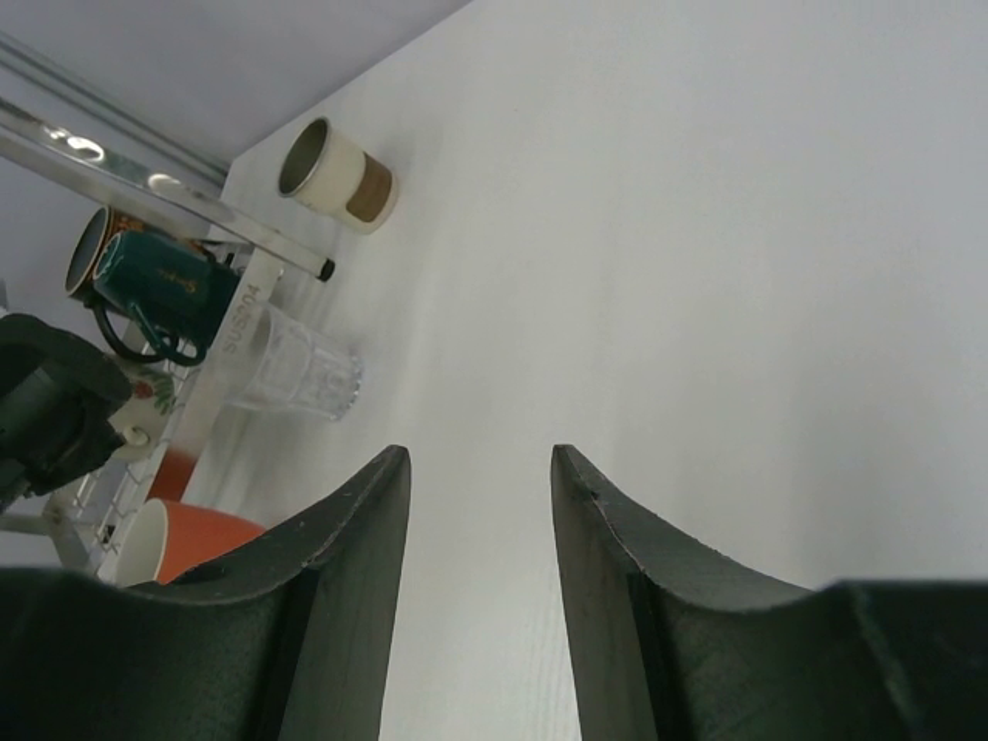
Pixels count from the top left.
Approach-axis distance from fingertips to the orange cup at column 173, row 536, please.
[a] 32 centimeters [b] 10 centimeters [c] 18 centimeters
b

Side of the orange cup at column 173, row 536 with respect to the end effector: left or right?
[a] left [b] right
a

